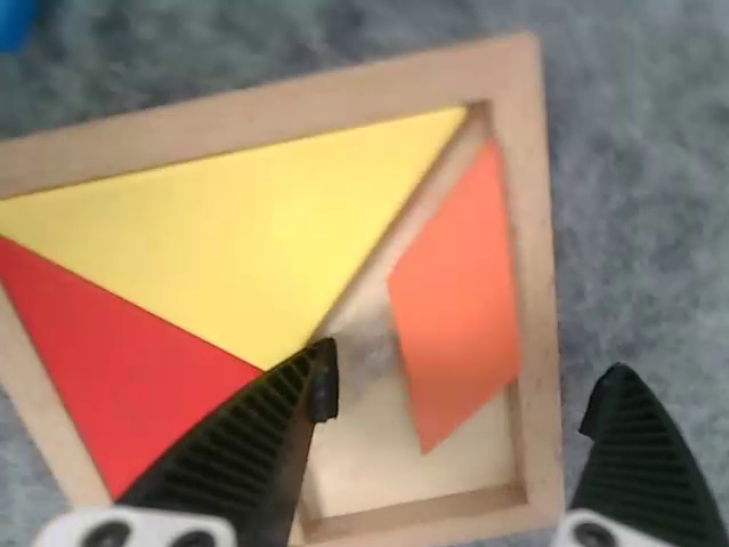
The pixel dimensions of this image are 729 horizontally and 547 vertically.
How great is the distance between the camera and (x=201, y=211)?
3.94 inches

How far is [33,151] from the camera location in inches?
3.75

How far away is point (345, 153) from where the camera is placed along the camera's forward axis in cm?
9.7

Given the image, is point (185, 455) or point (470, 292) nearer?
point (185, 455)

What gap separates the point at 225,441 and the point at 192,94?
0.215 feet

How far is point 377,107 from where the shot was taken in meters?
0.095

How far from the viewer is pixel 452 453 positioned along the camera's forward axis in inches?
5.31

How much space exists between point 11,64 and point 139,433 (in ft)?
0.264

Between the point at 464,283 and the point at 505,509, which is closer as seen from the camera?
the point at 464,283

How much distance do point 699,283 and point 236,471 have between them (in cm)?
11.2

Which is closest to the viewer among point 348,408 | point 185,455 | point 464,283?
point 185,455

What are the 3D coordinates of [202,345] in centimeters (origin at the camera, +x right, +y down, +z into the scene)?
(-3.5, 1.5, 11.1)

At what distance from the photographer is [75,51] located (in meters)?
0.098

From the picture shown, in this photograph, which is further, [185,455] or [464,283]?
[464,283]

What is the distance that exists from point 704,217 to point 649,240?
13mm

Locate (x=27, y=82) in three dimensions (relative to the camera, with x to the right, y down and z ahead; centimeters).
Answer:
(-6.4, -3.6, 9.9)

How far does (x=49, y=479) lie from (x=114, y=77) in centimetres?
10.3

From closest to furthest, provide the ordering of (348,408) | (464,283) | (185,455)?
(185,455) → (464,283) → (348,408)

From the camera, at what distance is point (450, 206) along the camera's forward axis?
102 millimetres

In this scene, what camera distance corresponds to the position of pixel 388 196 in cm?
10.1

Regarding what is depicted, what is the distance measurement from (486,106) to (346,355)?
0.063 meters

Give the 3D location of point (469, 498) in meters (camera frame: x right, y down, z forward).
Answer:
(0.028, 0.061, 0.138)

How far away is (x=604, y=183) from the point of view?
112 millimetres
